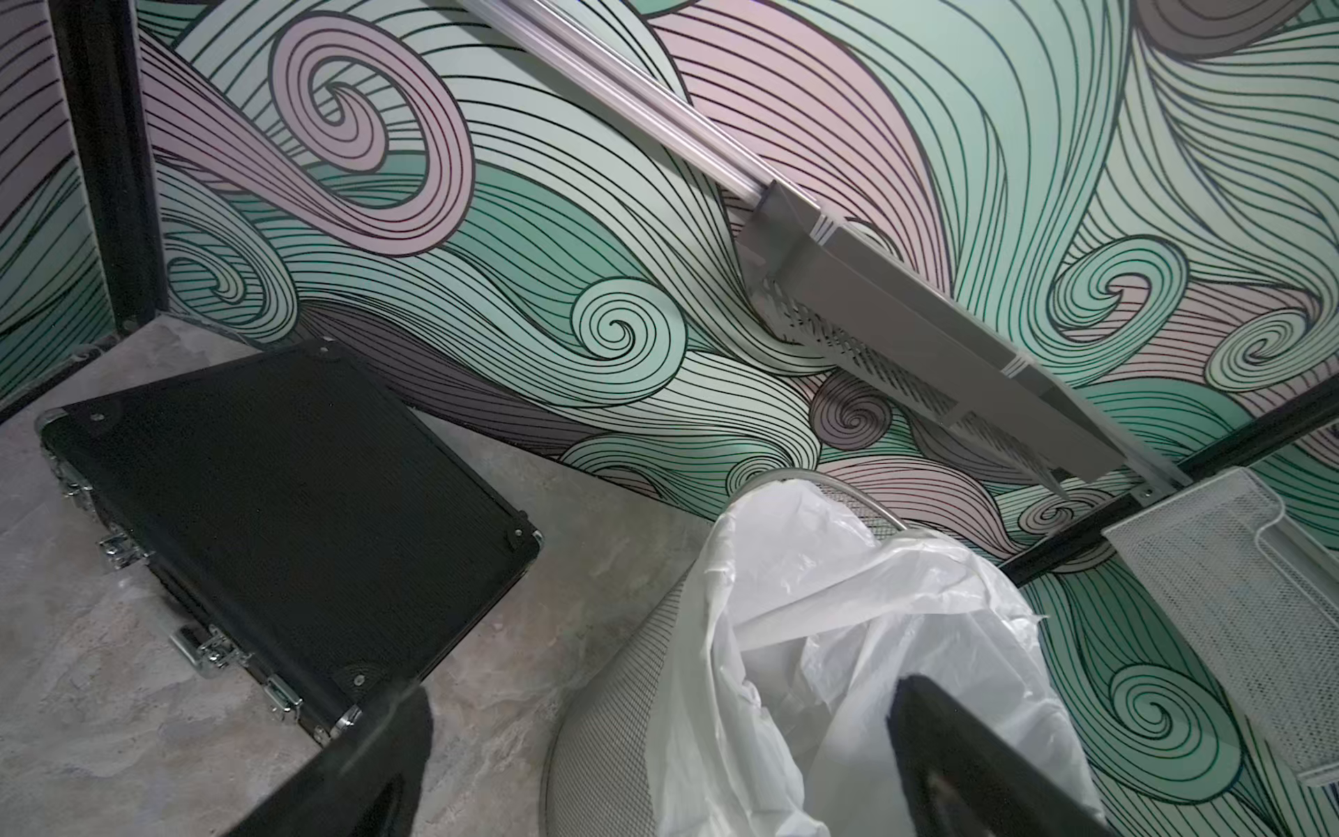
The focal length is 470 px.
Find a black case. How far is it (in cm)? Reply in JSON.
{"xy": [328, 538], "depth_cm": 35.5}
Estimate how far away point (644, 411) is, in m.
0.599
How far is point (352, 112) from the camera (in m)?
0.395
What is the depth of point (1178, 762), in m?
0.573
